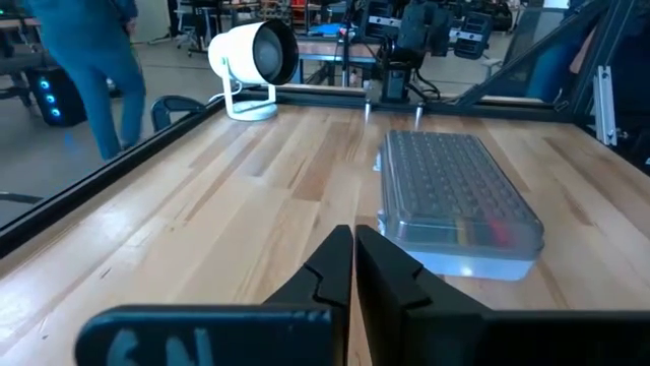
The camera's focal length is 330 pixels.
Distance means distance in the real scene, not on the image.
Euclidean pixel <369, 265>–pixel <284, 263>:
24.1 centimetres.
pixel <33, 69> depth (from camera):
275.2 centimetres.
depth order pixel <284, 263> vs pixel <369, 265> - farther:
Pixel <284, 263>.
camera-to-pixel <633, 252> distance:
32.9 centimetres.
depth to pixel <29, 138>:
271.7 centimetres.
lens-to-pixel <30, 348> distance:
23.4 centimetres.
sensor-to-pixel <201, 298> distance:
27.4 centimetres.
